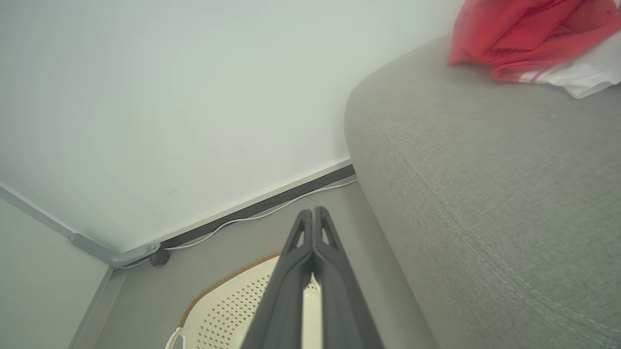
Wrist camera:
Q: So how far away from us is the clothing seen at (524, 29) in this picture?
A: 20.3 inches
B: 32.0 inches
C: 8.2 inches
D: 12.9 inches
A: C
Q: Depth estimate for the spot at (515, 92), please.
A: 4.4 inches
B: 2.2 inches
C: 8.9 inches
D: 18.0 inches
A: C
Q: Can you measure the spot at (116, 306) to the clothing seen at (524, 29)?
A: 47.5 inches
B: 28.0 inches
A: A
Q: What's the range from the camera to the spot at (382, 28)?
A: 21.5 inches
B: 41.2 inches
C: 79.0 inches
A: A
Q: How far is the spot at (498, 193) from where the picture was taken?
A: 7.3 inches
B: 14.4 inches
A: A
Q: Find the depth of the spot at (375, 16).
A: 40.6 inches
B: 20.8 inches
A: B
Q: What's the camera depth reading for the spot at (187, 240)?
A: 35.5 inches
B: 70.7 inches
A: A
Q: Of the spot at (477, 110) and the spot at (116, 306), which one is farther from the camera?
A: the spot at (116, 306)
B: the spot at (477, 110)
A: A
